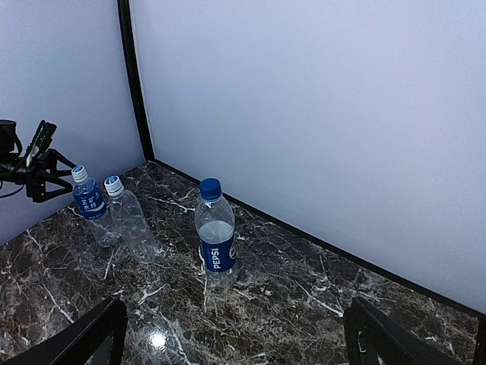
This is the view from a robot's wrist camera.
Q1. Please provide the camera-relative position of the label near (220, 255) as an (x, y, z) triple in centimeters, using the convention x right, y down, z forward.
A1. (-2.5, 11.7, 41.3)

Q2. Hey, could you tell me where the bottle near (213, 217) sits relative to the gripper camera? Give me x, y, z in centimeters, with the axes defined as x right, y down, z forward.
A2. (-3.2, 4.9, 37.6)

